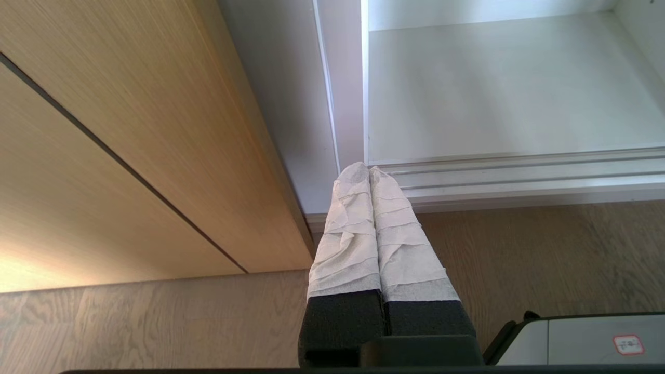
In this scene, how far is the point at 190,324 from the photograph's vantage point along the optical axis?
0.75 metres

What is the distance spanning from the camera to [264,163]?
35.8cm

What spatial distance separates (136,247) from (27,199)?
17.0cm

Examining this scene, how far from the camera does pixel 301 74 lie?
39.9 centimetres

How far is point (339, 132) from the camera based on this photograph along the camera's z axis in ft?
1.72

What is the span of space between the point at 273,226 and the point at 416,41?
0.79 m

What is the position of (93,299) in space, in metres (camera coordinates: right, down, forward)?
(-0.554, 0.249, 0.779)

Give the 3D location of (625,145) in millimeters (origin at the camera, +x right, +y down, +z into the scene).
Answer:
(694, -112, 794)

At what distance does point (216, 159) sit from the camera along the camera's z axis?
34.2 centimetres

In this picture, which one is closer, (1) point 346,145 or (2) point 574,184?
(1) point 346,145

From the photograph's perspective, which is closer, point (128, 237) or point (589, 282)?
point (128, 237)

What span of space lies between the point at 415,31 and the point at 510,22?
11.54 inches

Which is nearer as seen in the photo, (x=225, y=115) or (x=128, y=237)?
(x=225, y=115)

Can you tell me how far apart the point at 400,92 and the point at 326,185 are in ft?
1.41

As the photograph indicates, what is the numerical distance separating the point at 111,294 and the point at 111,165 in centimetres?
59.3

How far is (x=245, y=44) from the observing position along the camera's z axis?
14.01 inches

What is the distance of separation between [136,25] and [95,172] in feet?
0.65

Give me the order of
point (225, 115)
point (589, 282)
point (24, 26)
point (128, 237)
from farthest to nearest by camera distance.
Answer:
point (589, 282) > point (128, 237) > point (225, 115) > point (24, 26)

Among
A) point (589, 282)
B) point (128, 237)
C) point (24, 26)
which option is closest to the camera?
point (24, 26)

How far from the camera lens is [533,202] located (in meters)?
0.80

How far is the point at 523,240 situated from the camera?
785 mm

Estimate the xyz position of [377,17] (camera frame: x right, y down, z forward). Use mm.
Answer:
(133, -522, 1007)

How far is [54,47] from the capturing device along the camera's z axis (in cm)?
22.0
